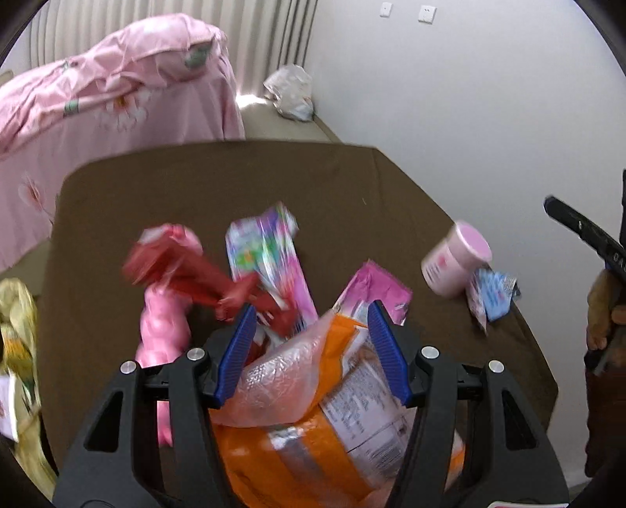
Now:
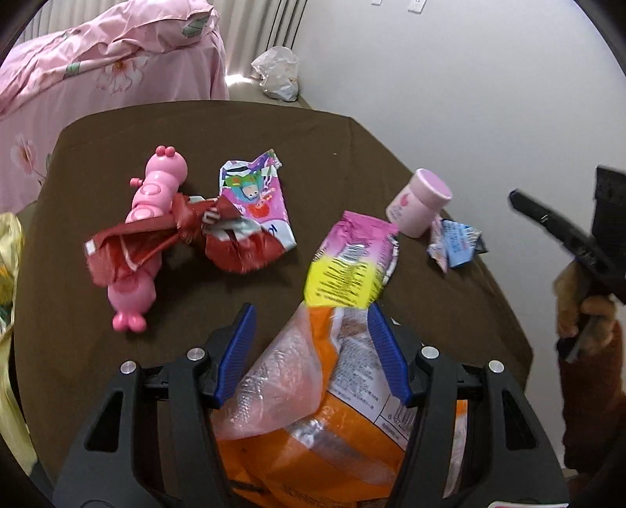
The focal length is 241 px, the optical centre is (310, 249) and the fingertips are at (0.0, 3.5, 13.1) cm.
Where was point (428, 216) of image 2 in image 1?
[465, 277]
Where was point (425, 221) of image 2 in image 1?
[463, 281]
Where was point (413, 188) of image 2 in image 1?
[452, 247]
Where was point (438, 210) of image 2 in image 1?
[475, 268]
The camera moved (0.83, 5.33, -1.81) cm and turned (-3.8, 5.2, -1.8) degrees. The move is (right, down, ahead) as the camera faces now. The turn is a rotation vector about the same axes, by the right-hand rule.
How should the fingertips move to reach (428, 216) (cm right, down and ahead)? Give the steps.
Match in image 1: (465, 277)
Lens distortion: too large to triangulate
Estimated depth: about 23.9 cm
Right of the camera: about 12.8 cm
Down from the camera: about -3.6 cm
Offset = (right, down, depth) - fingertips = (12.8, -3.6, 23.9) - (0.0, 3.5, 13.1) = (12.8, -7.1, 10.8) cm
Between the fingers? no
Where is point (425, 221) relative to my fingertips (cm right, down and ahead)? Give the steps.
Match in image 1: (463, 281)
Lens distortion: too large to triangulate
Estimated depth: about 24.5 cm
Right of the camera: about 12.8 cm
Down from the camera: about -3.1 cm
Offset = (right, down, depth) - fingertips = (12.8, -3.1, 24.5) - (0.0, 3.5, 13.1) = (12.8, -6.6, 11.4) cm
Between the fingers? no
